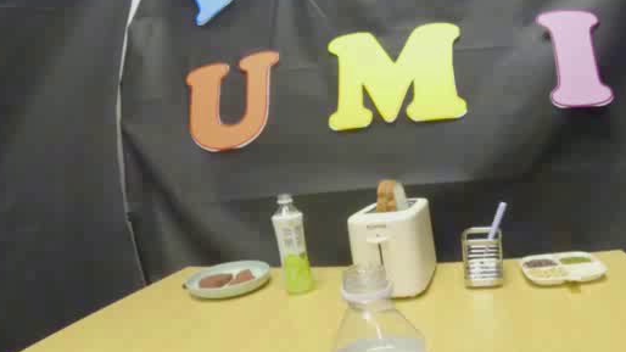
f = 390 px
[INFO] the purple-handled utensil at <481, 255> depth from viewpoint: 0.659 m
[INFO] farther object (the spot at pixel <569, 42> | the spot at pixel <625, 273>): the spot at pixel <569, 42>
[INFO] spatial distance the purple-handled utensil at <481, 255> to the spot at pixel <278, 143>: 0.648 m
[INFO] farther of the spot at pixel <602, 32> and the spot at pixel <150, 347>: the spot at pixel <602, 32>
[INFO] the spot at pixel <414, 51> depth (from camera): 0.959 m
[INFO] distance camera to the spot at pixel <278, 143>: 1.085 m
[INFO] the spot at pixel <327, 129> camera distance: 1.035 m
